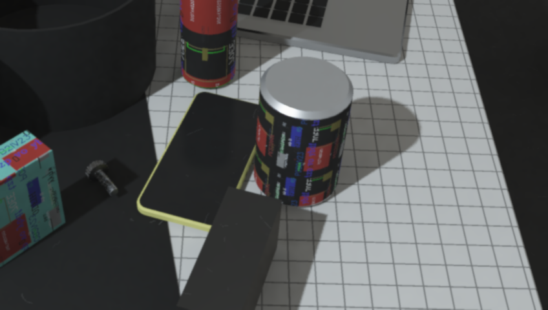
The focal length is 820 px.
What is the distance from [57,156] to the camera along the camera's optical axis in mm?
722

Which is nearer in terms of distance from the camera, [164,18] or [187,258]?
[187,258]

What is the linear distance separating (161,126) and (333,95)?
193mm

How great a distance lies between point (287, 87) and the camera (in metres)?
0.64

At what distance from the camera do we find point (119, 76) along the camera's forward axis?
0.73 meters

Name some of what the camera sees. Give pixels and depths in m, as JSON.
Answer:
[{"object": "bolt", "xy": [100, 175], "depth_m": 0.692}, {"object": "phone", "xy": [202, 161], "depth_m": 0.717}, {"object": "can", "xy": [301, 130], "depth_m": 0.631}]

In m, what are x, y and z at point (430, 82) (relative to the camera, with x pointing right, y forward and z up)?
(0.157, 0.827, 0.073)

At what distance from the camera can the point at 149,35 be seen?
29.78 inches

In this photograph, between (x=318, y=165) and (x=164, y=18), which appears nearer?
(x=318, y=165)

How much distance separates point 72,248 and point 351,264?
223mm

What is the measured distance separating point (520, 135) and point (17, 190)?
1.36m

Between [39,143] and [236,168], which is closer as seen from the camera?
[39,143]

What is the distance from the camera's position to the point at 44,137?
737 millimetres

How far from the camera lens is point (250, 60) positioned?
833 millimetres

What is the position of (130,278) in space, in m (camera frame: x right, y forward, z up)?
(-0.111, 0.637, -0.096)

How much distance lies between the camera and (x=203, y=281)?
56.9 cm

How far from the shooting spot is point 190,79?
0.79 m

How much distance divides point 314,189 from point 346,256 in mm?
61
